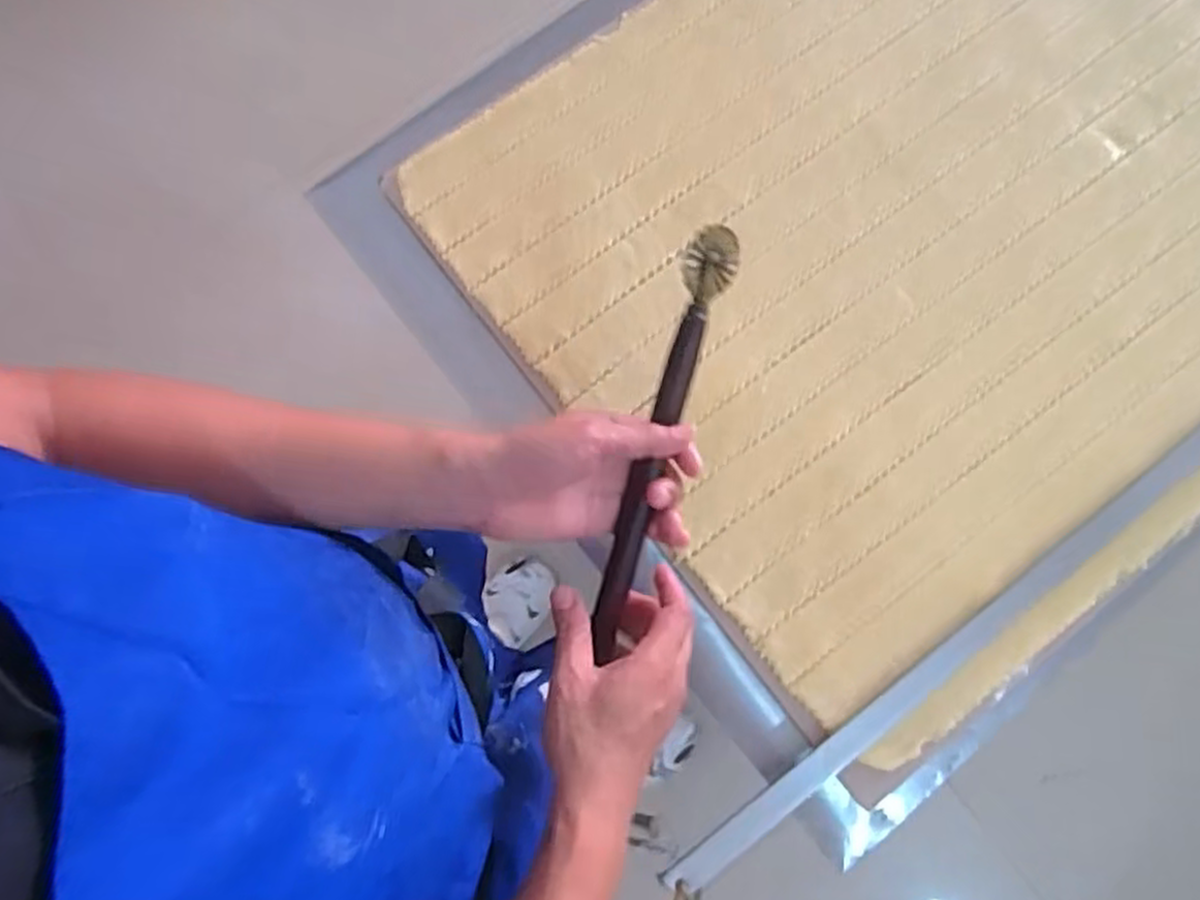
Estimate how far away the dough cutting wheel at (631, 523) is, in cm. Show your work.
Edges: (727, 227), (593, 655)
Real size: about 30.0 cm
Apparent size = sqrt((727 - 593)^2 + (655 - 227)^2) = 448 px
Focal length: about 800 px
Depth = focal length * real size / apparent size = 800 * 30.0 / 448 = 53.6 cm
